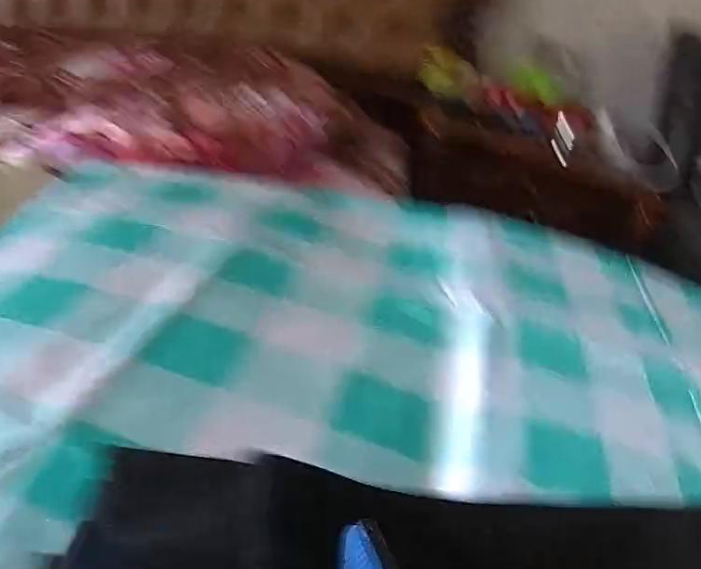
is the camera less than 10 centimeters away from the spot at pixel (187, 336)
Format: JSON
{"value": false}
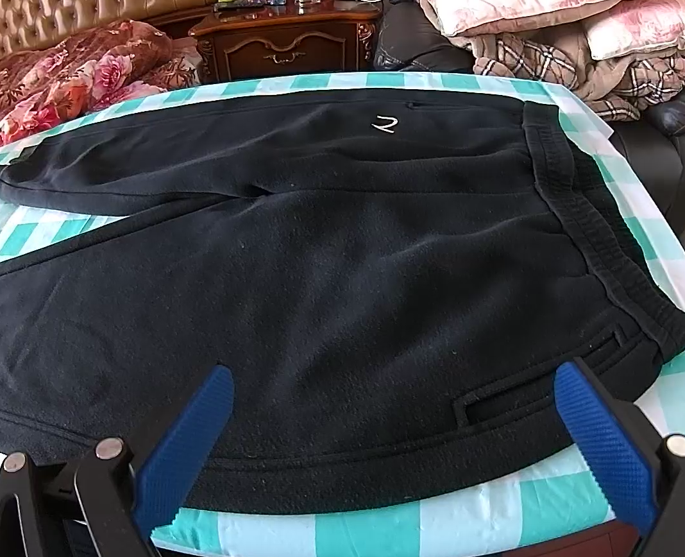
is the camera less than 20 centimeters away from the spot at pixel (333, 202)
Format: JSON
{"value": false}
